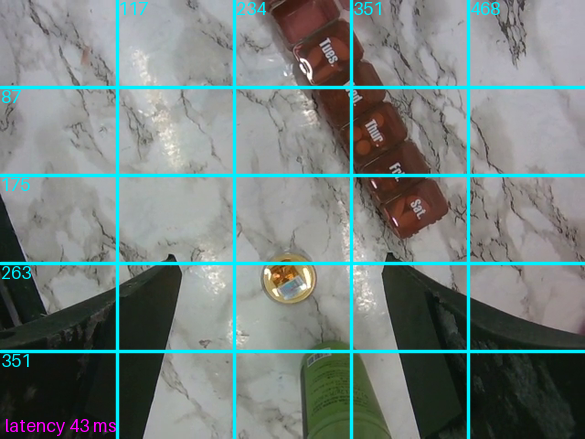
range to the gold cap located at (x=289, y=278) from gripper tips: 10.4 centimetres.
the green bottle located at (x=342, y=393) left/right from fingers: Right: 3.4 centimetres.
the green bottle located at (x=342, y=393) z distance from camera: 20.8 centimetres.
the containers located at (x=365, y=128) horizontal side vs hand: Right.
